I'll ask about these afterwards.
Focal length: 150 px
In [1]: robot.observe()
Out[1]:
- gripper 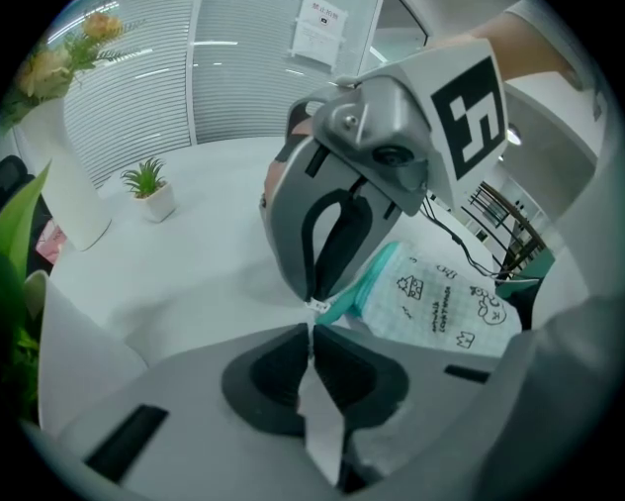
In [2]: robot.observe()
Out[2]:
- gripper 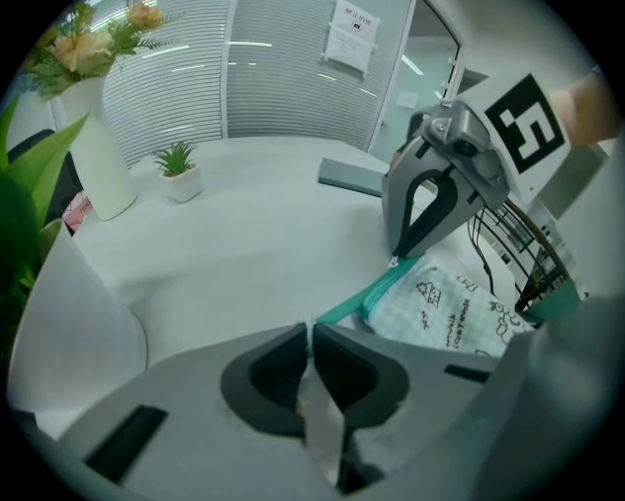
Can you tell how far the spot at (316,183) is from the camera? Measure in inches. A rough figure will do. Roughly 11 inches from the viewpoint.
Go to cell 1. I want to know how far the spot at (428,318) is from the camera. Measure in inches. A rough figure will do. Maybe 4 inches.
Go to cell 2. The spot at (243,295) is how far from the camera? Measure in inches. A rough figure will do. It's about 5 inches away.
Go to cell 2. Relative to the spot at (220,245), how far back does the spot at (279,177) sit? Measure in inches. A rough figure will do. My estimate is 5 inches.
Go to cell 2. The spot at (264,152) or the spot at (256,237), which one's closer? The spot at (256,237) is nearer the lens.
